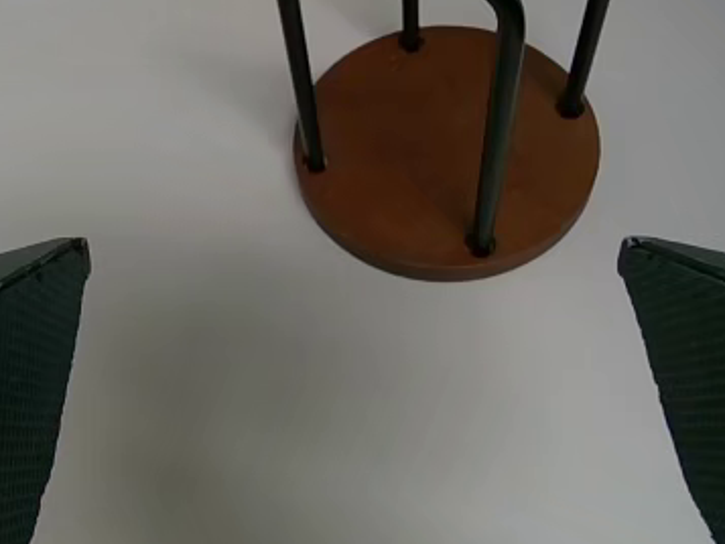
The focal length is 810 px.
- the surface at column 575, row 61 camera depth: 265 millimetres.
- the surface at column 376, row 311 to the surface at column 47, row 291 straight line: 182 millimetres.
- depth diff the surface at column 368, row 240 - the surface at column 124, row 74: -49 millimetres.
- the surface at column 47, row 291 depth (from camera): 87 millimetres.
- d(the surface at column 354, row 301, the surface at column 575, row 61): 106 millimetres.
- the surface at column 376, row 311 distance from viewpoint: 264 millimetres.
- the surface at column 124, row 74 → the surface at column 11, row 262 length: 251 millimetres.
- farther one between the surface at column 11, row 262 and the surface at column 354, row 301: The surface at column 354, row 301.
